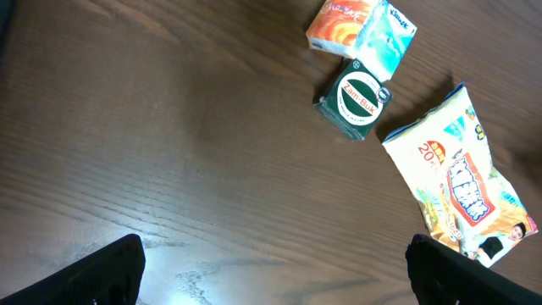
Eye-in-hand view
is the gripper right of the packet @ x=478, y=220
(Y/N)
N
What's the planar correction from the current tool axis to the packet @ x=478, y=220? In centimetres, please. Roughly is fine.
26 to the right, then 15 down
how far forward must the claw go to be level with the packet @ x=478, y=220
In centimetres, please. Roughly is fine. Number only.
20
